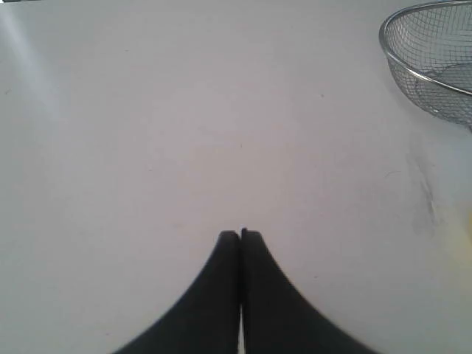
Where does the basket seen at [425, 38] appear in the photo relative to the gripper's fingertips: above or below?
above
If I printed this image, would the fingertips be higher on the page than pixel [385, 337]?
yes
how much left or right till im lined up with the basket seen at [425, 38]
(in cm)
right by 21.7
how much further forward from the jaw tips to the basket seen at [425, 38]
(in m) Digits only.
0.343
